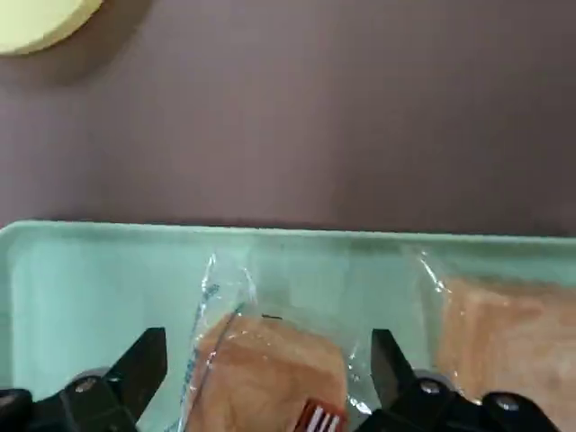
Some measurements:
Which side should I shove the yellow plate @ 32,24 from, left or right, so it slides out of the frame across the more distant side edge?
Left
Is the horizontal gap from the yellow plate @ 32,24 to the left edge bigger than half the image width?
No
